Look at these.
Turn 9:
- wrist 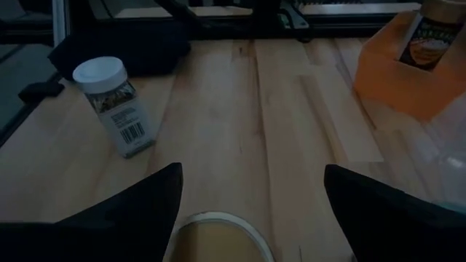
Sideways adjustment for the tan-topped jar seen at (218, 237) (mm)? 18 left
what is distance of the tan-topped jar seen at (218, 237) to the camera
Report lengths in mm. 110
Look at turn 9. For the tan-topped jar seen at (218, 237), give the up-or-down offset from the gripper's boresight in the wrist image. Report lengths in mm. 29 down
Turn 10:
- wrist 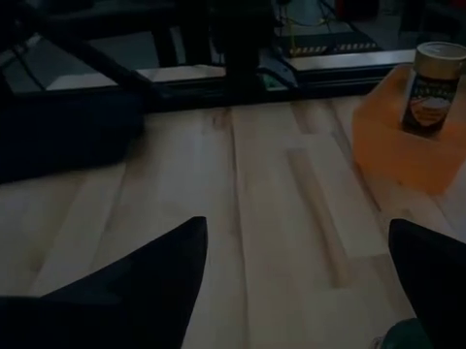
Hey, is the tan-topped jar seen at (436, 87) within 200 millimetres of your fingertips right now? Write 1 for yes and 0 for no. 0
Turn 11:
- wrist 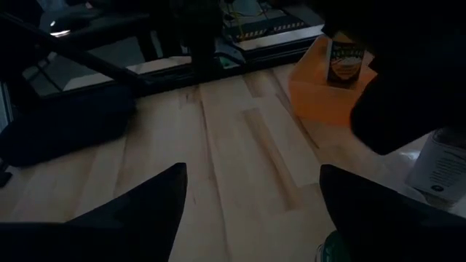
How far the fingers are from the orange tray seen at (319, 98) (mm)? 266
